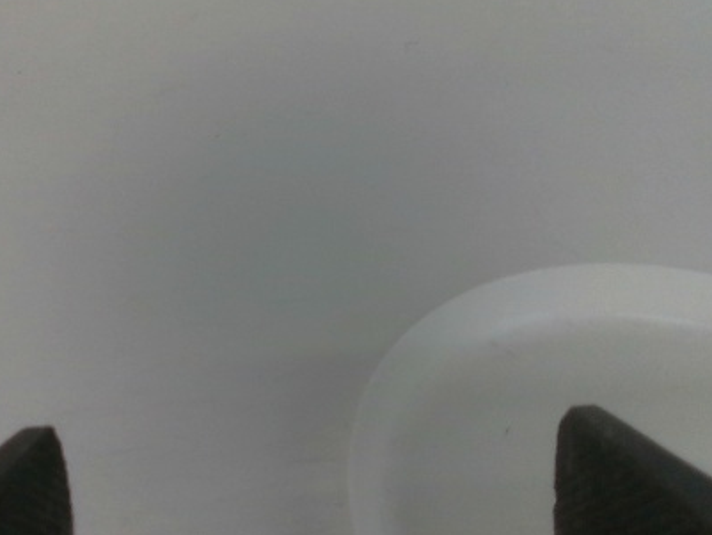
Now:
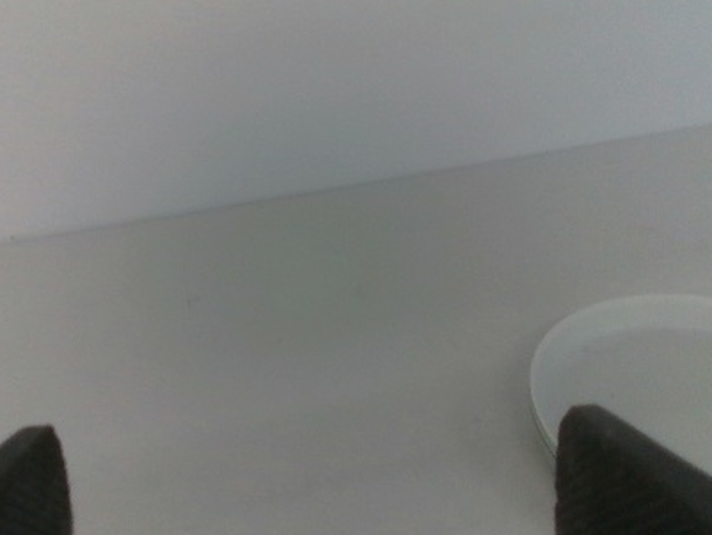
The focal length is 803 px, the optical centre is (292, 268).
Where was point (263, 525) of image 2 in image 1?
[492, 238]
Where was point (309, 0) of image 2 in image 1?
out of view
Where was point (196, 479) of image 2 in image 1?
[417, 192]
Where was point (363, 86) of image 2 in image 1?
out of view
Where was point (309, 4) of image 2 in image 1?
out of view
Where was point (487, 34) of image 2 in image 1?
out of view
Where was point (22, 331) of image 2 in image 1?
[238, 59]
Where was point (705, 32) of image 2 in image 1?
out of view
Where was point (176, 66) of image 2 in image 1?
out of view
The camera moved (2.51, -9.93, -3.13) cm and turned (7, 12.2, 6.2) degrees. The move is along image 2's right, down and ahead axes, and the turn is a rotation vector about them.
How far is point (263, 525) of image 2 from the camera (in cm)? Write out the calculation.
Same point in image 1: (492, 238)
Lens distortion: small
Without the rotation = (492, 238) rotated by (-7, -12.2, -6.2) degrees = (318, 324)
Disparity in y = 324 - 525 = -201 px
Pixels from centre = 324 - 268 = 56 px
Depth = (focal length · move down - pixels from centre · move ahead) / disparity = (803 · (-9.93) - 56 · (-3.13)) / (-201) = (-7973.79 - (-175.28)) / (-201) = -7798.51 / (-201) = 38.8 cm
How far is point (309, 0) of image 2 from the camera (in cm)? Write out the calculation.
Same point in image 1: out of view, so can't triangulate
Estimated depth ≈ 58.3 cm
